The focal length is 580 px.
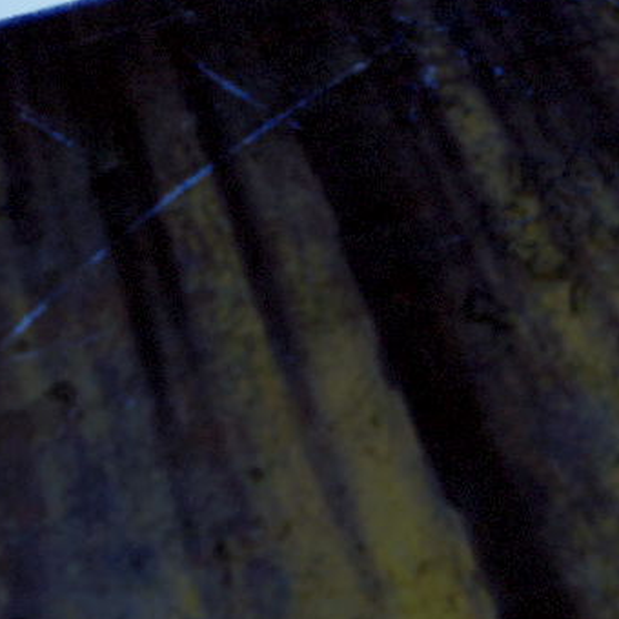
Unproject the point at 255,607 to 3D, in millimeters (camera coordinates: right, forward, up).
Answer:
(-24, 246, -133)

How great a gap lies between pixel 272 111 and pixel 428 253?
5.1 inches

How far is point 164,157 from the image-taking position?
0.36 m

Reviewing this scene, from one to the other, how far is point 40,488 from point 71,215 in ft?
0.49

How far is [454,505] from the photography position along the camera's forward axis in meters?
0.26

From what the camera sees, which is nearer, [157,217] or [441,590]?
[441,590]

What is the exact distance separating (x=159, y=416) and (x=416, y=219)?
6.7 inches

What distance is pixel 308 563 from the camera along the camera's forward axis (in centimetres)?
25

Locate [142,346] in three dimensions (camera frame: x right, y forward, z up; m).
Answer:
(-0.08, 0.31, -0.02)

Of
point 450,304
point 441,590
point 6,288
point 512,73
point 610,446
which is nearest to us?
point 441,590

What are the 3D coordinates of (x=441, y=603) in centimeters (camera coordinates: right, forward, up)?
(6, 24, -13)

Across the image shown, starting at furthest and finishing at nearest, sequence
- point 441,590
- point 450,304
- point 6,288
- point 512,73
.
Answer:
point 512,73 > point 6,288 > point 450,304 > point 441,590

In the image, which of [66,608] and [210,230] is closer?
[66,608]

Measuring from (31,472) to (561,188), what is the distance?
31 centimetres

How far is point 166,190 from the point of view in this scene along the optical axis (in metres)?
0.35

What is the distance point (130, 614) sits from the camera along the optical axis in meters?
0.25

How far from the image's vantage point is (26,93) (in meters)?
0.38

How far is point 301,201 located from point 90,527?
0.20 m

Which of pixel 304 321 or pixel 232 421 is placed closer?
pixel 232 421

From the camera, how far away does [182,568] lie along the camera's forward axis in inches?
10.1

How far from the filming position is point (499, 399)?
0.28m

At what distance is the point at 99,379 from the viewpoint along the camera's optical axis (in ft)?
0.98

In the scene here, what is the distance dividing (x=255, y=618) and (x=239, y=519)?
4 cm
